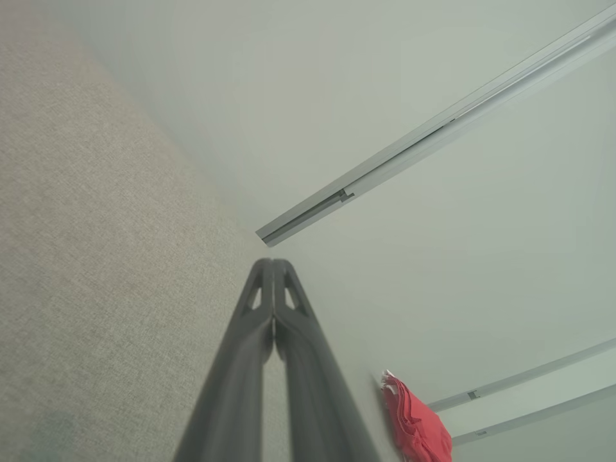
The camera is separated from the point at (6, 367) by 4.9in.
In this photo, of the point at (119, 172) and the point at (335, 296), the one closer to the camera is the point at (119, 172).
The real-world distance between the point at (335, 296) and the point at (6, 367) is approximately 33.8in.
Measured from the camera, the point at (393, 346) is 41.7in away.
Depth-wise, of the point at (80, 312) and the point at (525, 444), the nearer is the point at (80, 312).
In the real scene, the point at (119, 172) and the point at (80, 312) are separated by 5.5in, point to point.
